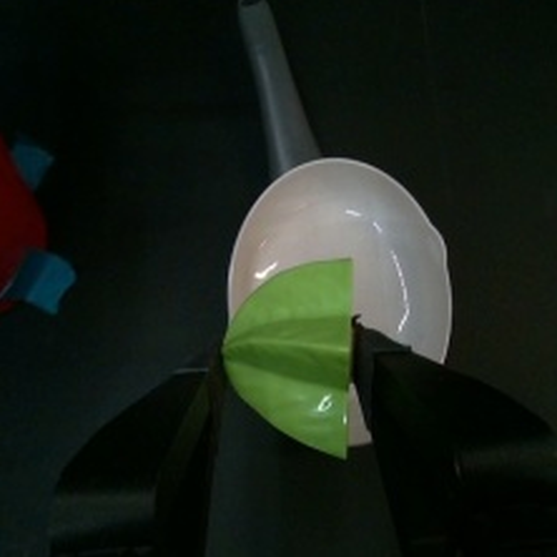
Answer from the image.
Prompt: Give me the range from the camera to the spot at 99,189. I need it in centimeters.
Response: 24.4 cm

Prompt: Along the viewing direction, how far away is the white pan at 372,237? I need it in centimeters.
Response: 23.5 cm

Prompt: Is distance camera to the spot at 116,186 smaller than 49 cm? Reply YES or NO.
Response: YES

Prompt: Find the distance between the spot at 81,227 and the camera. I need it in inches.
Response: 9.4 in

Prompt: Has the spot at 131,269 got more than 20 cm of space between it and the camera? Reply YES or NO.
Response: YES

